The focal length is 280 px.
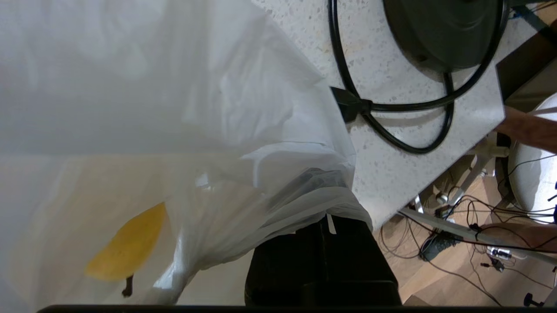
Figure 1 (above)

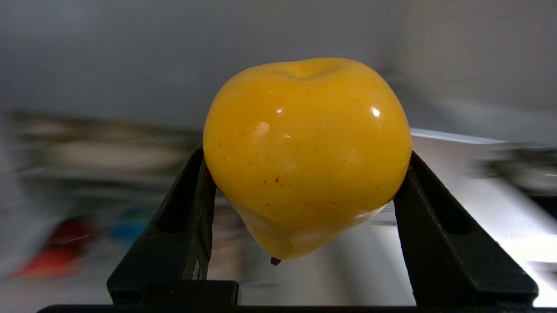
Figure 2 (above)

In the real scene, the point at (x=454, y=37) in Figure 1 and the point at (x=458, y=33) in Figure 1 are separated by 8 mm, point to point.
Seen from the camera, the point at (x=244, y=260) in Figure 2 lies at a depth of 456 mm.
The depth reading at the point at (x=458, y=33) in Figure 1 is 362 mm.
